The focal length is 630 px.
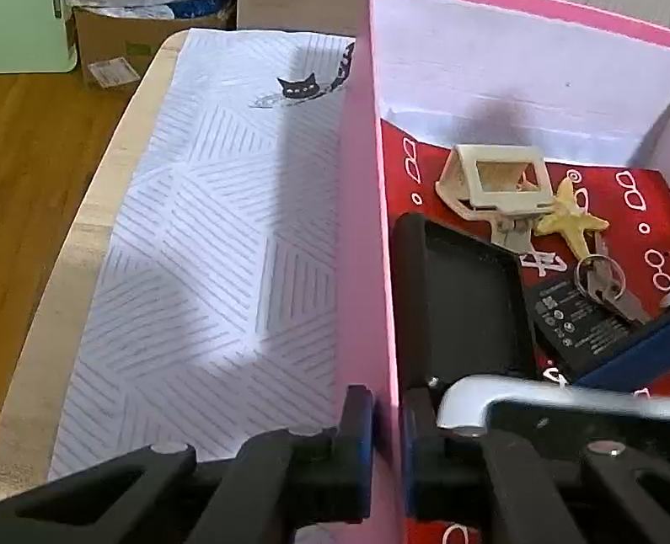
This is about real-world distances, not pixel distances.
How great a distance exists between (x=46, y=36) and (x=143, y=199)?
1.336 m

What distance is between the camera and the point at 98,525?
67 mm

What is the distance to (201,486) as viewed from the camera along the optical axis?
3.44 inches

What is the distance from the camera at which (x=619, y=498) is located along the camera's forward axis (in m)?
0.072

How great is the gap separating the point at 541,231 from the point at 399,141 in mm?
88

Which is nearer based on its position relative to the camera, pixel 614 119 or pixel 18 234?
pixel 614 119

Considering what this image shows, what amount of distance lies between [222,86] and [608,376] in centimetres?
30.0

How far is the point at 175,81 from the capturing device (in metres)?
0.395

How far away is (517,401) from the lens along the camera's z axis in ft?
0.651

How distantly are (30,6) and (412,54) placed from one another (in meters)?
1.381

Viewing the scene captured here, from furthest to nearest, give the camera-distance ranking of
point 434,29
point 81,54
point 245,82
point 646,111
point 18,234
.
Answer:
1. point 81,54
2. point 18,234
3. point 245,82
4. point 646,111
5. point 434,29

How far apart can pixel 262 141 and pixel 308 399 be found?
16.4cm

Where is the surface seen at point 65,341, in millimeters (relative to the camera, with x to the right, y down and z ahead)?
(-129, 33, 282)

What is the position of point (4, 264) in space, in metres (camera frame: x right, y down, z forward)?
(-0.656, -0.014, 1.136)

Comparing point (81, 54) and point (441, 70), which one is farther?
point (81, 54)

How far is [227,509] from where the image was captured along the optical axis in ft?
0.244

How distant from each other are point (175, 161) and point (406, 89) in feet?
0.444

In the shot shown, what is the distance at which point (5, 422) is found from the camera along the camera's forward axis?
25.4 cm

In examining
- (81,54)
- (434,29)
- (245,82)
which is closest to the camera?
(434,29)

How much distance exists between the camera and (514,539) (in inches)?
2.57

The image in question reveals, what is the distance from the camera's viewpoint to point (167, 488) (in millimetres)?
81

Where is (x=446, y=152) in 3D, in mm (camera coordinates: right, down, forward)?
(60, -65, 338)

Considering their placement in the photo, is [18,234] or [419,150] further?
[18,234]
